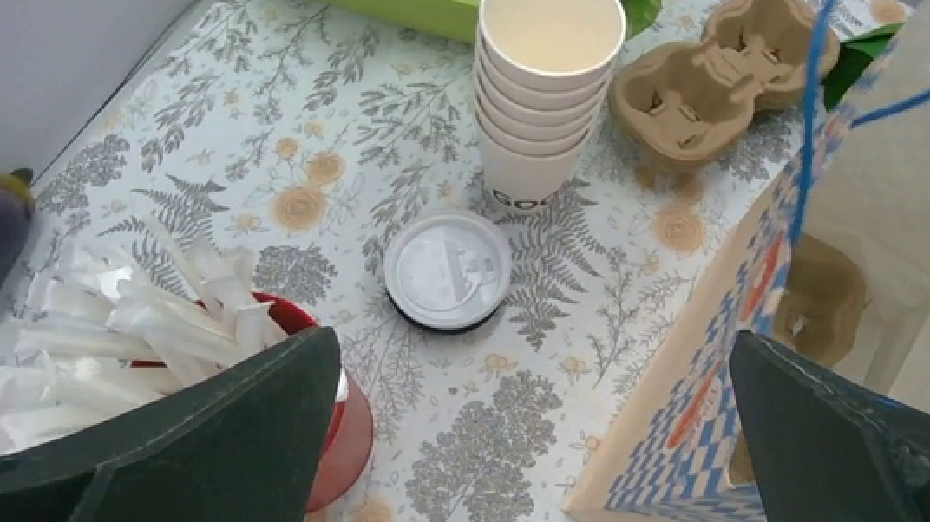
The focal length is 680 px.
the loose white lid at [450, 269] side relative to gripper (left/right) = left
the loose white lid at [450, 269] range from camera = 20.1 inches
